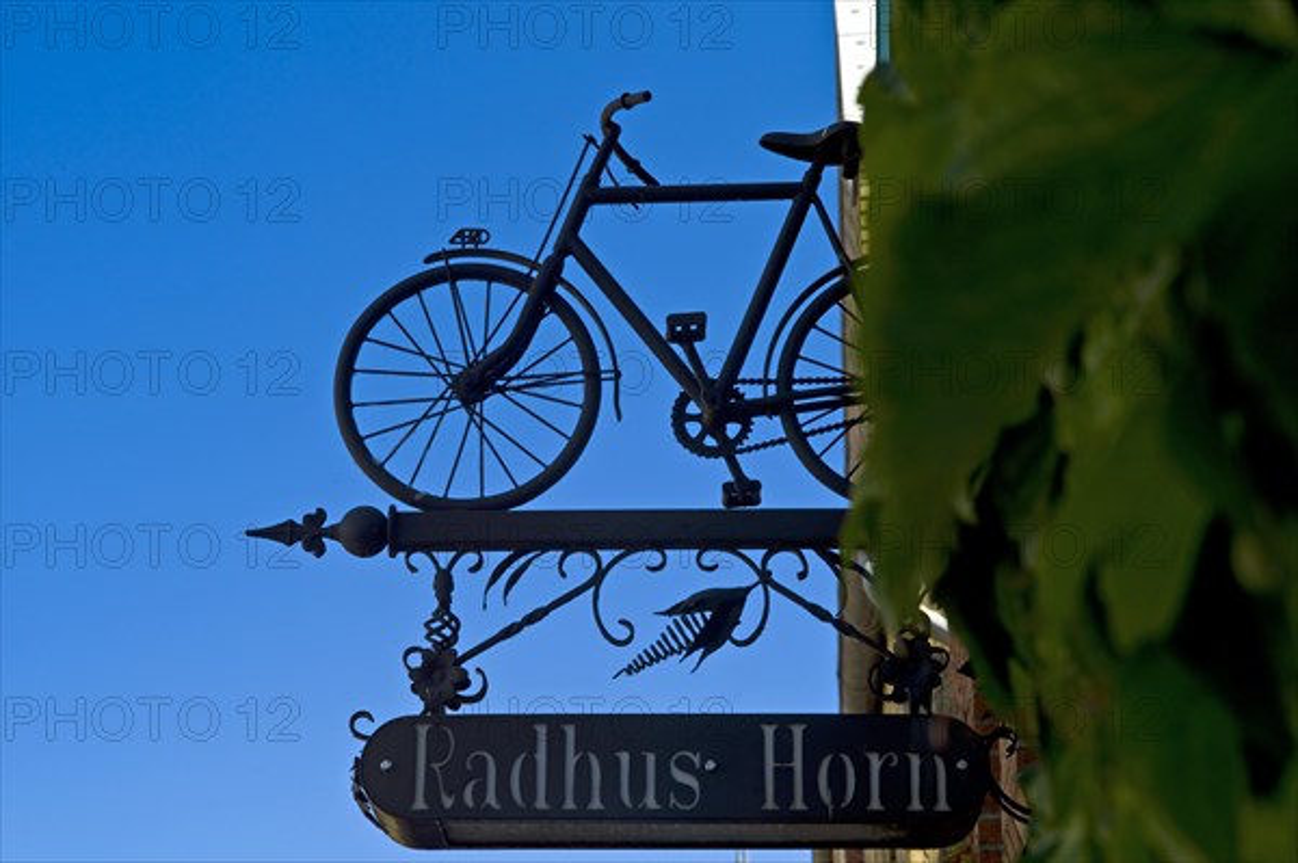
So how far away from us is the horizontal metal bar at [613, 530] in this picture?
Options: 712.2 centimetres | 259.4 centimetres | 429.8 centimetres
429.8 centimetres
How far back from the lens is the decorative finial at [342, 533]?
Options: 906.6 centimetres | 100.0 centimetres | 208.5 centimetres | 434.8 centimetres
434.8 centimetres
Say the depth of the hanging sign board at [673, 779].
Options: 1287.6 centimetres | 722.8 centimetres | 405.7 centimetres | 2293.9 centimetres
405.7 centimetres
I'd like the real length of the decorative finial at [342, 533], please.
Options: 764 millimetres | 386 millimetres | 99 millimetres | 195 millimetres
195 millimetres
